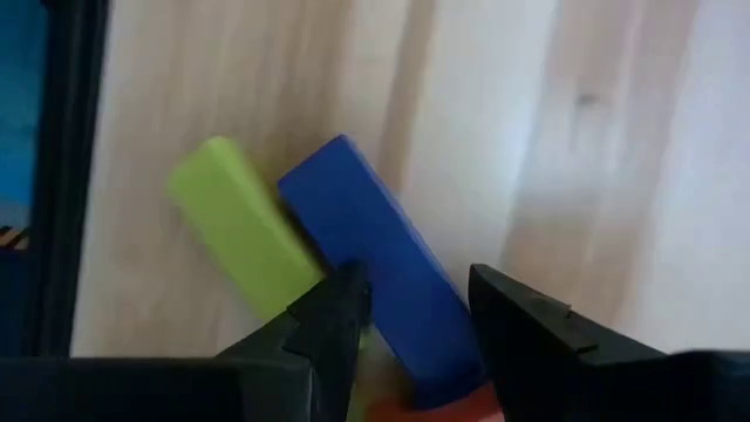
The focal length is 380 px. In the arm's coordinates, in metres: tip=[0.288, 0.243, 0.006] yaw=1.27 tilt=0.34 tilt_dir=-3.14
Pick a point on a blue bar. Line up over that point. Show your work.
Blue bar: at (403, 298)
Spot straight below the gripper: (417, 277)
Offset right in the image ~ -0.005 m
Offset up in the image ~ -0.005 m
Image right, in the arm's axes = (cos(yaw), sin(yaw)) = (cos(1.27), sin(1.27)) = (0.296, 0.955)
Image up, in the arm's axes = (-sin(yaw), cos(yaw)) = (-0.955, 0.296)
Move = offset right * image right + offset up * image up = -0.005 * (0.296, 0.955) + (-0.005) * (-0.955, 0.296) = (0.003, -0.006) m
Target = tip + move = (0.288, 0.243) + (0.003, -0.006) = (0.291, 0.237) m
Distance to move = sqrt(0.003**2 + (-0.006)**2) = 0.007 m
Already lined up (within 0.02 m)? 0.007 < 0.02, so yes
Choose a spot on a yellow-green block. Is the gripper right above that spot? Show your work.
Yellow-green block: at (240, 239)
Spot straight below the gripper: (417, 277)
Offset right in the image ~ -0.050 m
Offset up in the image ~ 0.012 m
Image right, in the arm's axes = (cos(yaw), sin(yaw)) = (cos(1.27), sin(1.27)) = (0.296, 0.955)
Image up, in the arm's axes = (-sin(yaw), cos(yaw)) = (-0.955, 0.296)
Move = offset right * image right + offset up * image up = -0.050 * (0.296, 0.955) + 0.012 * (-0.955, 0.296) = (-0.026, -0.044) m
Target = tip + move = (0.288, 0.243) + (-0.026, -0.044) = (0.262, 0.199) m
Distance to move = sqrt((-0.026)**2 + (-0.044)**2) = 0.051 m
Lined up (within 0.02 m)? 0.051 >= 0.02, so no
